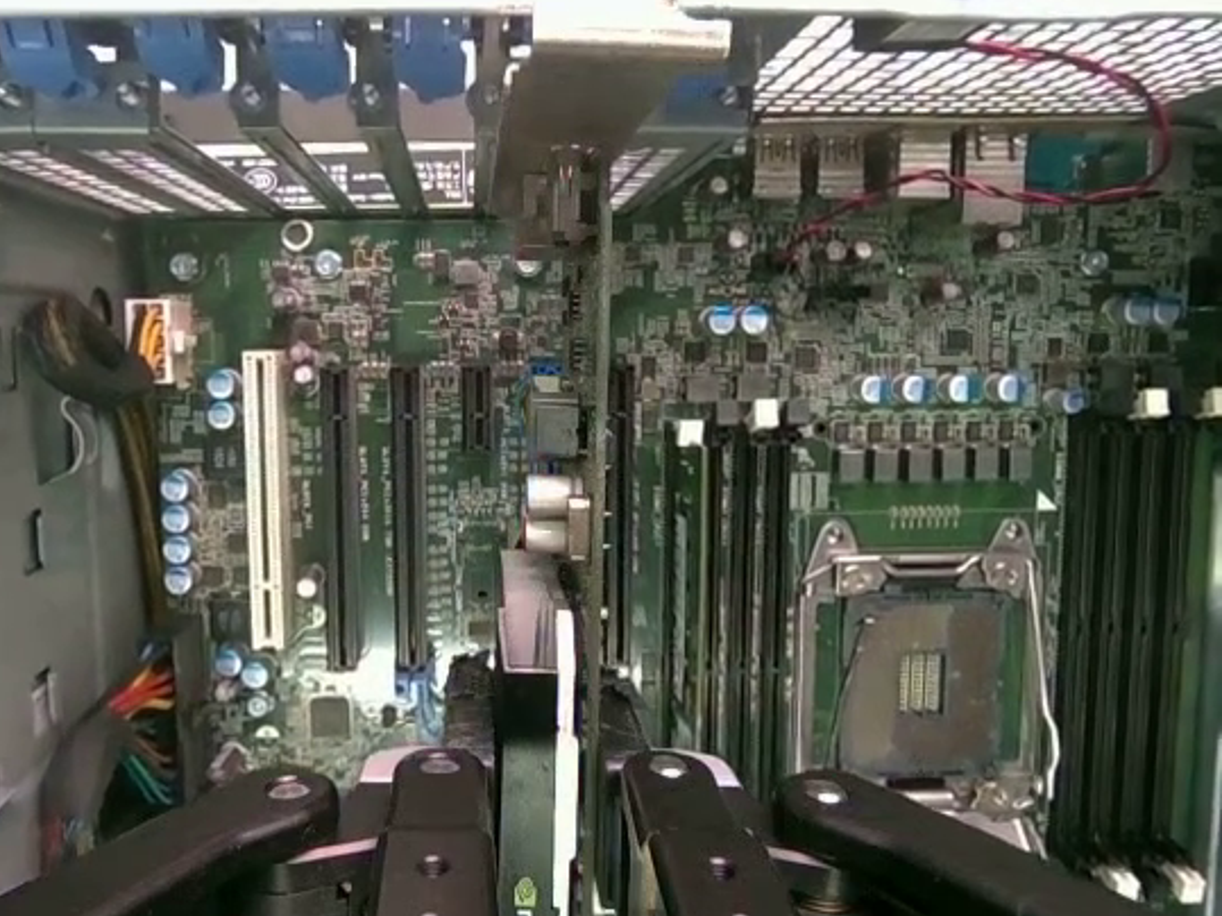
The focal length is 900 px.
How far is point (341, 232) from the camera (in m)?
0.26
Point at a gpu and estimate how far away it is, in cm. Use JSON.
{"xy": [538, 660], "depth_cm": 13.1}
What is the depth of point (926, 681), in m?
0.28
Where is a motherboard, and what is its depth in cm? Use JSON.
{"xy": [429, 320], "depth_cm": 26.3}
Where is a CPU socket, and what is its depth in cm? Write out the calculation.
Position in the image: (928, 683)
Edge pixels: (794, 667), (1044, 667)
Apparent size = 1044 - 794 = 250 px
True size ≈ 7.9 cm
Depth = focal length · true size / apparent size = 900 · 7.9 / 250 = 28.4 cm
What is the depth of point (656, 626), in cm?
27.1
